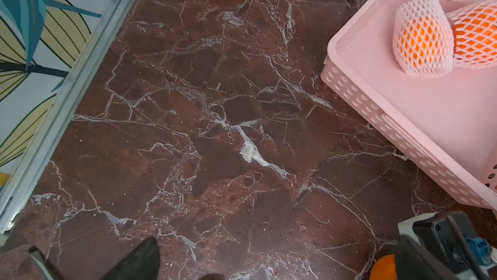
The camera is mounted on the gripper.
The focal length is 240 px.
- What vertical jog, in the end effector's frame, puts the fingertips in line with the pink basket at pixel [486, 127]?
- You'd move 0.080 m down.
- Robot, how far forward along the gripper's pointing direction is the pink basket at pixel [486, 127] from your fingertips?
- 0.223 m from the fingertips.
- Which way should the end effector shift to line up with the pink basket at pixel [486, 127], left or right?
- Hmm, right.
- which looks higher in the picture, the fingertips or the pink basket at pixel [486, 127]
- In the picture, the pink basket at pixel [486, 127] appears higher than the fingertips.
